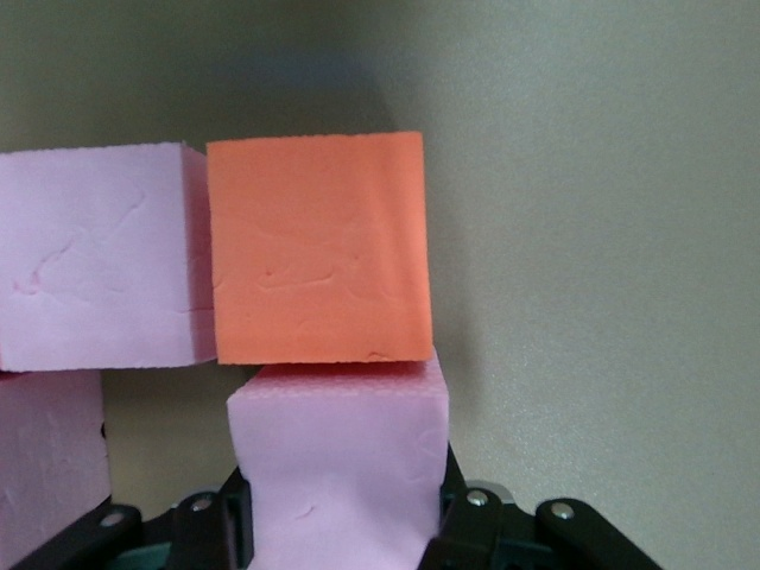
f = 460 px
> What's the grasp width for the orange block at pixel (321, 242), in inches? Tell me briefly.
2.2 inches, roughly.
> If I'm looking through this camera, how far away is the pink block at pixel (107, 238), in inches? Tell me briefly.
Approximately 4.9 inches.
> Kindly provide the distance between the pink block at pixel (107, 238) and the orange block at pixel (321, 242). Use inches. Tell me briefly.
Estimated: 2.3 inches.
